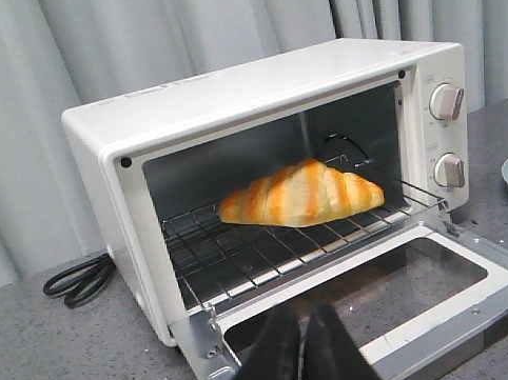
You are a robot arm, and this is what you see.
Input: What is the remaining forward travel for the fingers to reach the bread in cm? Round it. Write numbers in words.
Output: thirty-three centimetres
Input: From the jaws, how far left or right is the bread in cm? Round it. Write numbers in words.
Output: right: one centimetre
